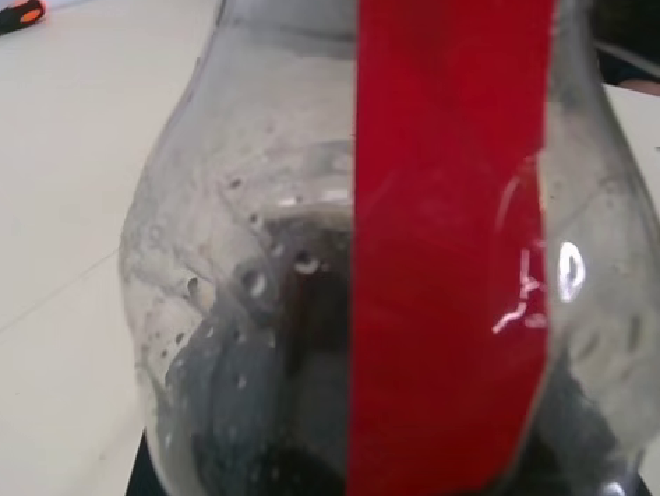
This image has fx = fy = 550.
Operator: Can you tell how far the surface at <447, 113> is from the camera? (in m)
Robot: 0.07 m
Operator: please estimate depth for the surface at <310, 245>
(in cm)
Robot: 10 cm
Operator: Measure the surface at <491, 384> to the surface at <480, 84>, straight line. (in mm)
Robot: 39 mm
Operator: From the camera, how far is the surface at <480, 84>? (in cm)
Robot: 7 cm
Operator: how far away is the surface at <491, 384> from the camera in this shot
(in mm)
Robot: 72 mm
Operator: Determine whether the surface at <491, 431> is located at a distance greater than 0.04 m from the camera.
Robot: yes
